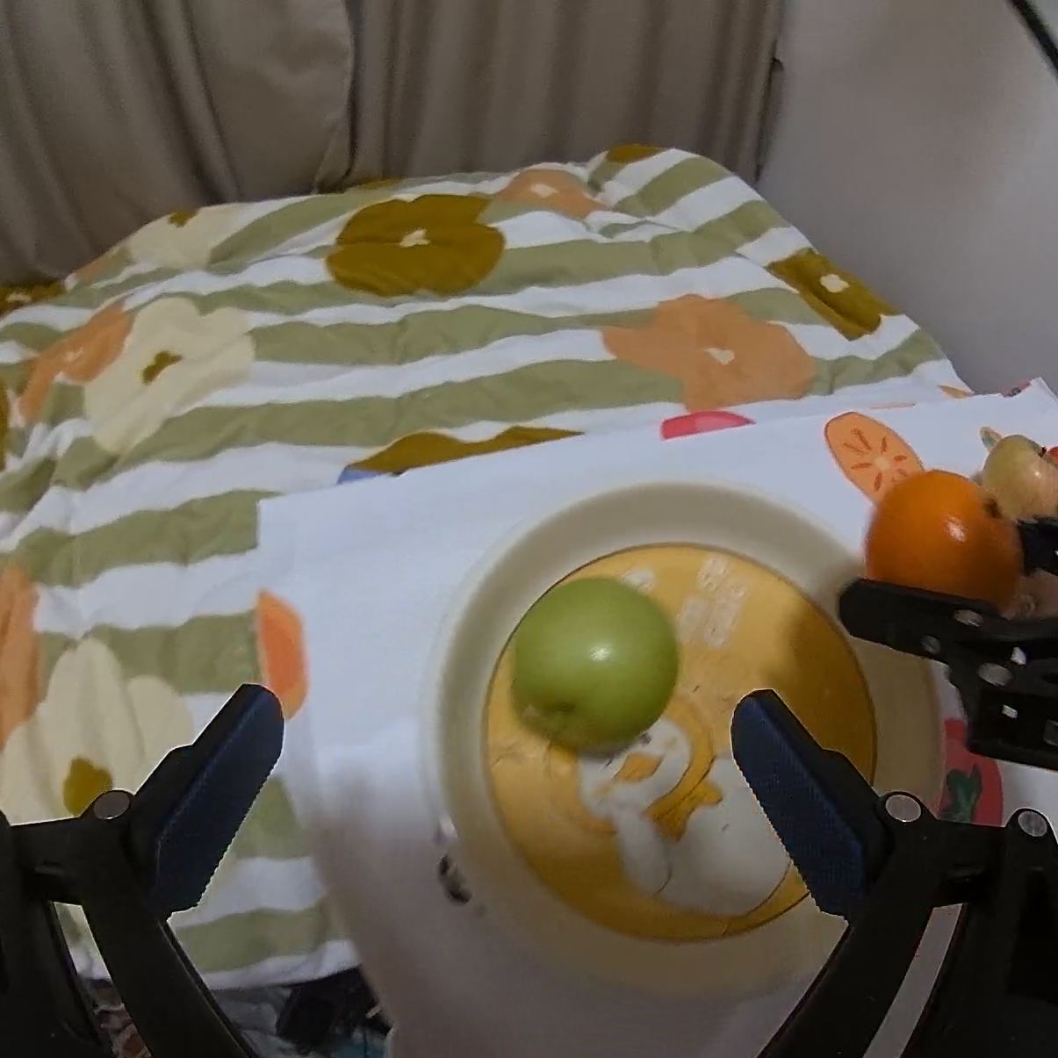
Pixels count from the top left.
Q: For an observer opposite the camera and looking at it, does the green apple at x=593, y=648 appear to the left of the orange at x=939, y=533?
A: No
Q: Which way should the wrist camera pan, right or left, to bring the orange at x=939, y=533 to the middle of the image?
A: Right
